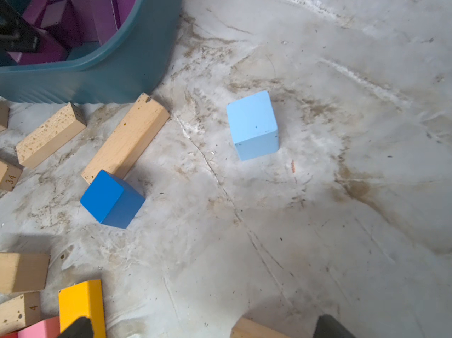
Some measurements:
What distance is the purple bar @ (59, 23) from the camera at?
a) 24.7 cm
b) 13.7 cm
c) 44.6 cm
a) 24.7 cm
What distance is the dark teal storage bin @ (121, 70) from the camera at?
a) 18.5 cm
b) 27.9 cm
a) 18.5 cm
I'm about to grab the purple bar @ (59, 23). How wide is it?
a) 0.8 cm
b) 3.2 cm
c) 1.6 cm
b) 3.2 cm
